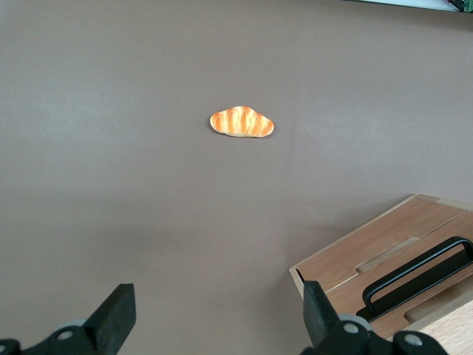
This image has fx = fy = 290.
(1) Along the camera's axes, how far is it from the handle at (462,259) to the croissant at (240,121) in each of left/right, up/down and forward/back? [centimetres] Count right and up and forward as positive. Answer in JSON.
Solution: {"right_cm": -30.0, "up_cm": 23.2, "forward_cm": 21.9}
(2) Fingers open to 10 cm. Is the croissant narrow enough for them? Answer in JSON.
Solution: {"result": true}
